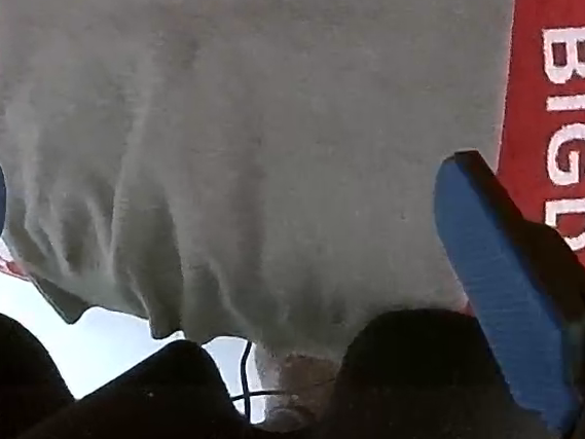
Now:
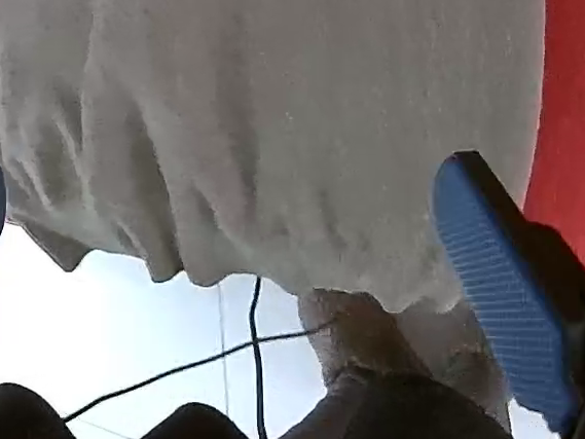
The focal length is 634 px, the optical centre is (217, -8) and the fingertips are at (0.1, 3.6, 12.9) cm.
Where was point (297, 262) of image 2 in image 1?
[283, 331]
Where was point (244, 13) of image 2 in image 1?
[263, 137]
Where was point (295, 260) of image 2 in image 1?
[281, 330]
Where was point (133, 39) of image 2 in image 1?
[168, 147]
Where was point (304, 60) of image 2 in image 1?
[308, 177]
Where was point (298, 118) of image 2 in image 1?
[298, 221]
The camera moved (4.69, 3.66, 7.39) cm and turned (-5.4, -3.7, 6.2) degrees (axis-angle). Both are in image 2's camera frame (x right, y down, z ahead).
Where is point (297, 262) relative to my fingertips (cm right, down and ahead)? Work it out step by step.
In image 1: (283, 331)
Lens distortion: too large to triangulate
Depth ≈ 31.8 cm
Right of the camera ≈ 4.3 cm
Down from the camera ≈ 14.5 cm
Offset = (right, down, depth) - fingertips = (4.3, 14.5, 31.8) - (0.1, 3.6, 12.9) = (4.2, 10.9, 18.9) cm
Between the fingers? no
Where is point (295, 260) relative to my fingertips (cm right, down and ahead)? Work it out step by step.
In image 1: (281, 330)
Lens distortion: too large to triangulate
Depth ≈ 31.7 cm
Right of the camera ≈ 4.2 cm
Down from the camera ≈ 14.4 cm
Offset = (right, down, depth) - fingertips = (4.2, 14.4, 31.7) - (0.1, 3.6, 12.9) = (4.1, 10.8, 18.8) cm
Between the fingers? no
